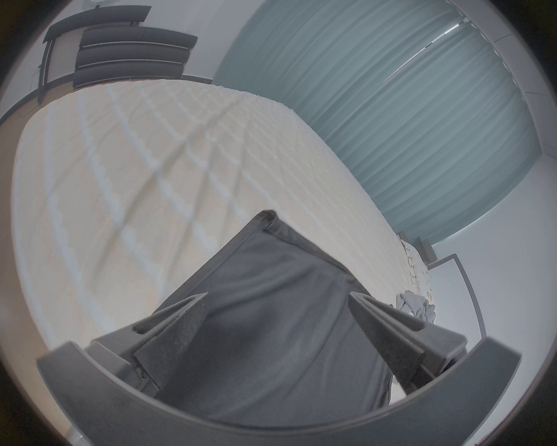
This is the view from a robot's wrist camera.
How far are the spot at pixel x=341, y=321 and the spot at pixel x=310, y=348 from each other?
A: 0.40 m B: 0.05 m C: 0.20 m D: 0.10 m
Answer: D
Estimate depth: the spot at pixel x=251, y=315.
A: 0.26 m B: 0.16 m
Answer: B
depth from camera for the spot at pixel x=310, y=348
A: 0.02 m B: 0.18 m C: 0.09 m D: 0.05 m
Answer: B
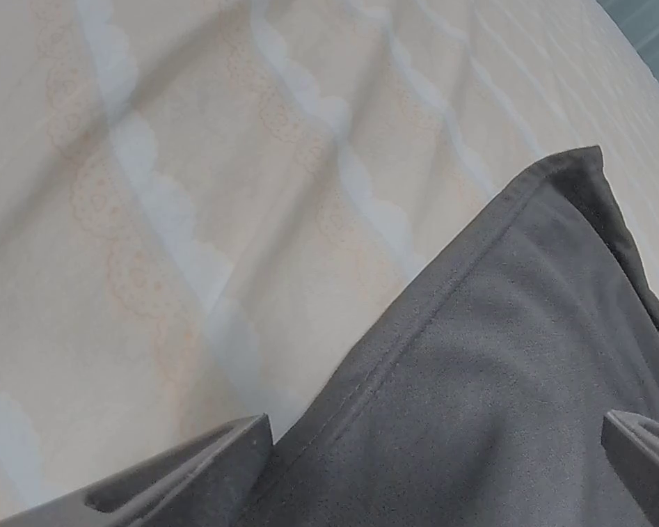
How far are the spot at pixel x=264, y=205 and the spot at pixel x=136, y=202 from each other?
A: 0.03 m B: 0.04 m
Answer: B
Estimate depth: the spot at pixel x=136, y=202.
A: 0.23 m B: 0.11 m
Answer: B
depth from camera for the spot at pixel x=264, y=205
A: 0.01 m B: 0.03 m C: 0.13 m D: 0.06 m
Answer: C
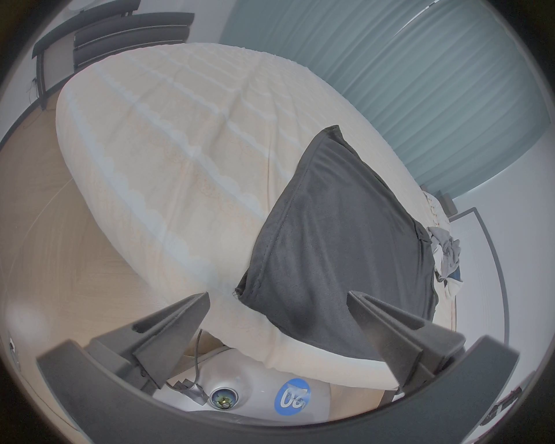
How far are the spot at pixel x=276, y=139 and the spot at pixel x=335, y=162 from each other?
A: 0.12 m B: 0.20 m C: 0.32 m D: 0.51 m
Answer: A
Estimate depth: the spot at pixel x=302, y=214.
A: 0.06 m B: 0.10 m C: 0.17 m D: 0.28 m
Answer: C
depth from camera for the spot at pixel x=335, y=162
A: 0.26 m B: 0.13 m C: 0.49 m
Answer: A
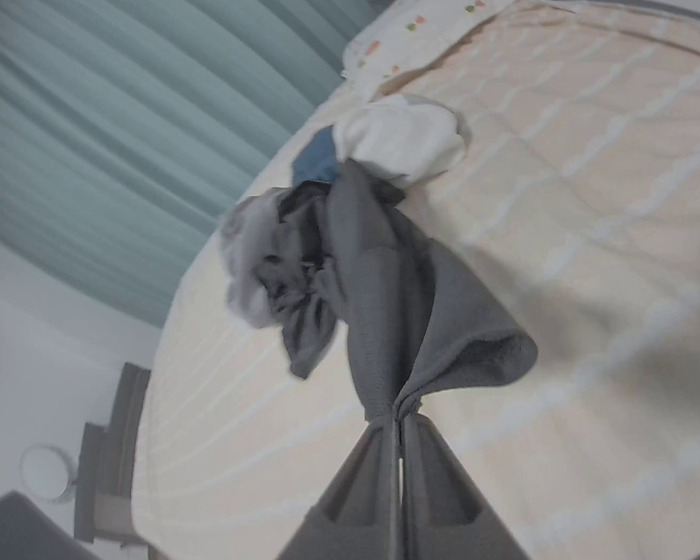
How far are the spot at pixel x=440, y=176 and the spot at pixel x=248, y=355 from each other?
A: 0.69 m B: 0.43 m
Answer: B
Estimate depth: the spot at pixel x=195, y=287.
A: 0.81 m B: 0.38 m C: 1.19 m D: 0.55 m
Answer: C
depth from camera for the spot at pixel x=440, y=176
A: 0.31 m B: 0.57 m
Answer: A
